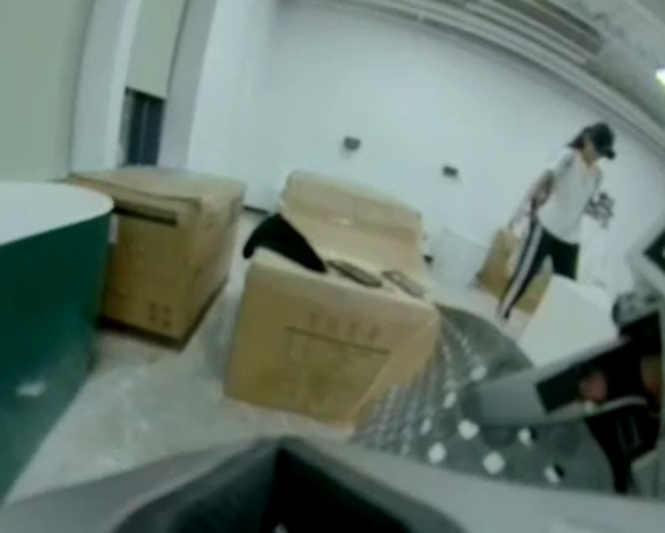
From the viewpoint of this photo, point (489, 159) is 3.25 m away.
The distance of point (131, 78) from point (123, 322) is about 1.39 m.
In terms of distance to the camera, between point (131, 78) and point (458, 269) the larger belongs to point (458, 269).
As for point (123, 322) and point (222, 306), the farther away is point (222, 306).
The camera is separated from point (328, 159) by 3.26 m.
